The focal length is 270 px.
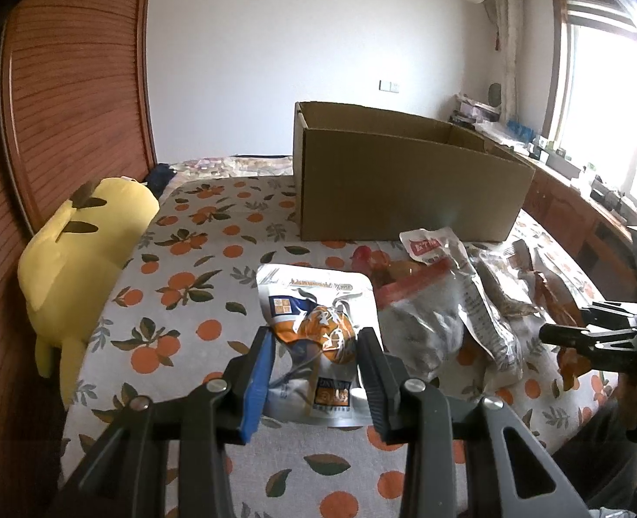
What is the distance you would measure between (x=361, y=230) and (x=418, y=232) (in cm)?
6.7

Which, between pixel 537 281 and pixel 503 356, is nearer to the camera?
pixel 503 356

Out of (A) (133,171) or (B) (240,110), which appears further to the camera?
(B) (240,110)

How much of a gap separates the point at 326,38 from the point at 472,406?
211.3 cm

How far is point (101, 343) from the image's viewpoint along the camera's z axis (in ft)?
0.53

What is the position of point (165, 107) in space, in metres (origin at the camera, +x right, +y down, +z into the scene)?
(-1.151, -1.152, 1.531)

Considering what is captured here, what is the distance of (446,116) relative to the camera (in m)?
1.88

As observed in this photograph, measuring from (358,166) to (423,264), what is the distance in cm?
10.6

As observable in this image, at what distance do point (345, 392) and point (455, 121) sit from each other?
7.863 feet

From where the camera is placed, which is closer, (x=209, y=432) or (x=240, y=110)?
(x=209, y=432)

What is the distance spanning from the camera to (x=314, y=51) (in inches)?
58.31

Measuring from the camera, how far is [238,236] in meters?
0.29

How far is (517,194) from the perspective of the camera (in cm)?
27.2

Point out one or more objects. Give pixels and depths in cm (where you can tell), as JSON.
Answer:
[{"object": "orange-print bedsheet", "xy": [181, 307], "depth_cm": 20.4}, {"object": "yellow plush toy", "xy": [80, 256]}, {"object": "wooden headboard", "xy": [71, 107]}, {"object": "clear bag", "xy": [424, 326]}]

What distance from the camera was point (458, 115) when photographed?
1791 mm

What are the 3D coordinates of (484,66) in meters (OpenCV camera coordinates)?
(1.468, -1.716, 1.555)

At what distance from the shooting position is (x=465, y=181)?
25.5 centimetres

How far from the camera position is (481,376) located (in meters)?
0.17
